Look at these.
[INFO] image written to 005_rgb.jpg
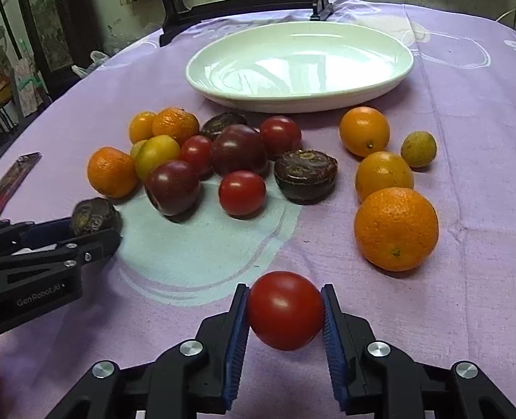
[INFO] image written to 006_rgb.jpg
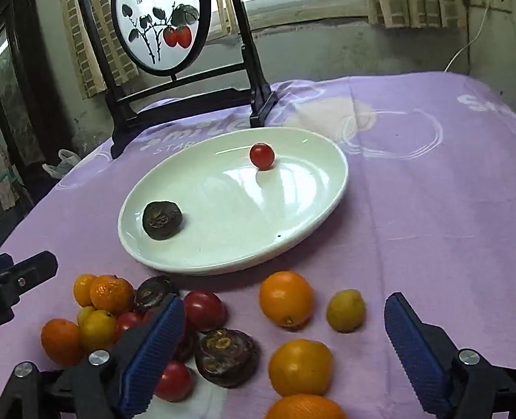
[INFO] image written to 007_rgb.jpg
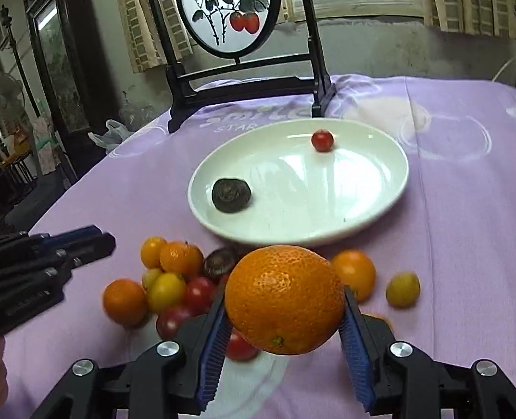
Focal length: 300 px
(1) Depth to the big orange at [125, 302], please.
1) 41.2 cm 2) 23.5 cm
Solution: 2) 23.5 cm
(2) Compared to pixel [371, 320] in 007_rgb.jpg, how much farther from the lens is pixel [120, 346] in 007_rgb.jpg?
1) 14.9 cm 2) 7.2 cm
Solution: 1) 14.9 cm
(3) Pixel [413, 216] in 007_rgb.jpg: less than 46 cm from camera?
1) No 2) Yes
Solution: 2) Yes
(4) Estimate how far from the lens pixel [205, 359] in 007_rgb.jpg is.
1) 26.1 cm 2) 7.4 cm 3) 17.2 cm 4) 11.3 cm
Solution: 2) 7.4 cm
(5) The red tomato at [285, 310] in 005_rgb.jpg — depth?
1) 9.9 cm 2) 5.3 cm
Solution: 1) 9.9 cm
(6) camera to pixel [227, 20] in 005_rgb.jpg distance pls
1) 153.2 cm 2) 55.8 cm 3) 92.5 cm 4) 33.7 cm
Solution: 2) 55.8 cm
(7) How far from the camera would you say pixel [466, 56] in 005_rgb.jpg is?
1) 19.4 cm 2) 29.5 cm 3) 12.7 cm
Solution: 2) 29.5 cm
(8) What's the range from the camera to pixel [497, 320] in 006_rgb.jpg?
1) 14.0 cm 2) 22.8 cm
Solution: 1) 14.0 cm
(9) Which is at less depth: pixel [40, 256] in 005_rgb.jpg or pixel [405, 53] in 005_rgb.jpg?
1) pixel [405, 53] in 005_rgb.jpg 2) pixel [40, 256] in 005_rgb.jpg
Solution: 2) pixel [40, 256] in 005_rgb.jpg
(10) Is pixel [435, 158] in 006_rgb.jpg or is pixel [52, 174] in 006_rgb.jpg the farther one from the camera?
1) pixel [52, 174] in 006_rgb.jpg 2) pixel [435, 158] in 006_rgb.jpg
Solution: 1) pixel [52, 174] in 006_rgb.jpg
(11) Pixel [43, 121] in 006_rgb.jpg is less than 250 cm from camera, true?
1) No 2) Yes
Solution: 2) Yes
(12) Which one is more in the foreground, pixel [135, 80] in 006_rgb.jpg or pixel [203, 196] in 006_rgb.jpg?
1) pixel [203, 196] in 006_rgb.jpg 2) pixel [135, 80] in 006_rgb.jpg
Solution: 1) pixel [203, 196] in 006_rgb.jpg
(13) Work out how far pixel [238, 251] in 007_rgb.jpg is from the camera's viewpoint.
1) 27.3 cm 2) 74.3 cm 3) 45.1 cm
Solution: 1) 27.3 cm
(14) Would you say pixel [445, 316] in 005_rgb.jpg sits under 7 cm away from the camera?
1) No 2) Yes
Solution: 1) No
